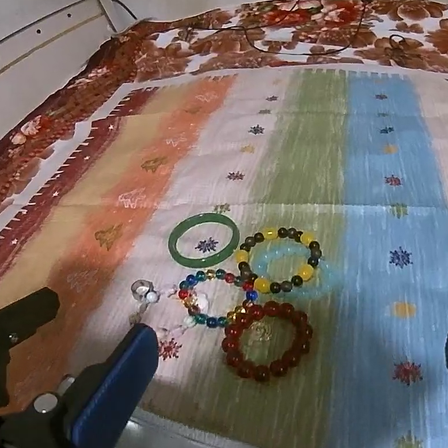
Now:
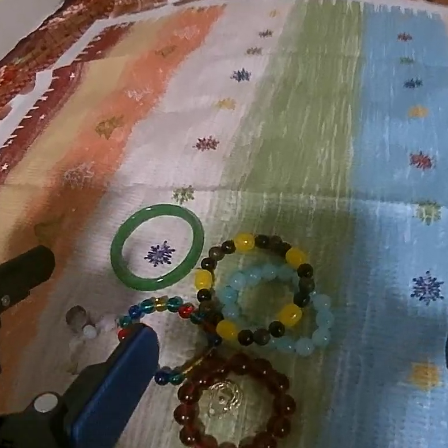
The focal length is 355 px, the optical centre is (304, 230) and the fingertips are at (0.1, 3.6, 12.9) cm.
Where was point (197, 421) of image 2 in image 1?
[239, 349]
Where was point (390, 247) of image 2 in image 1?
[372, 233]
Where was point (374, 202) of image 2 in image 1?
[359, 206]
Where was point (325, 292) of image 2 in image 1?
[329, 260]
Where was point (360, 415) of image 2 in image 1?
[359, 335]
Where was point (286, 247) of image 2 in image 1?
[300, 233]
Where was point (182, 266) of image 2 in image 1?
[224, 251]
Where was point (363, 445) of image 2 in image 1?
[363, 356]
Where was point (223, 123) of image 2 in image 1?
[246, 162]
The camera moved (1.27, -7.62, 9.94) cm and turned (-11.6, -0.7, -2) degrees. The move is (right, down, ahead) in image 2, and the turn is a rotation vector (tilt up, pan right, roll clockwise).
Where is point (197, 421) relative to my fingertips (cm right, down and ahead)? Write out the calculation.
Match in image 1: (239, 349)
Lens distortion: too large to triangulate
Estimated depth ≈ 18.0 cm
Right of the camera ≈ -6.3 cm
Down from the camera ≈ 11.3 cm
Offset = (right, down, depth) - fingertips = (-6.3, 11.3, 18.0) - (0.1, 3.6, 12.9) = (-6.4, 7.7, 5.1) cm
Between the fingers? no
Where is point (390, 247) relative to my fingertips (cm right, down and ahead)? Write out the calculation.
Match in image 1: (372, 233)
Lens distortion: small
Without the rotation = (372, 233) rotated by (11.6, 0.7, 2) degrees = (379, 163)
Shift in y = 163 - 247 = -84 px
Pixels from centre = 163 - 230 = -67 px
Depth = (focal length × move down - pixels from centre × move ahead) / shift = (355 × (-7.62) - (-67) × 9.94) / (-84) = (-2705.1 - (-665.98)) / (-84) = -2039.12 / (-84) = 24.3 cm
Right of the camera = (x - centre x) × depth / focal length = (390 - 304) × 24.3 / 355 = 5.9 cm
Down from the camera = (y - centre y) × depth / focal length = (247 - 230) × 24.3 / 355 = 1.2 cm
Offset = (right, down, depth) - fingertips = (5.9, 1.2, 24.3) - (0.1, 3.6, 12.9) = (5.8, -2.4, 11.4) cm
Between the fingers? no
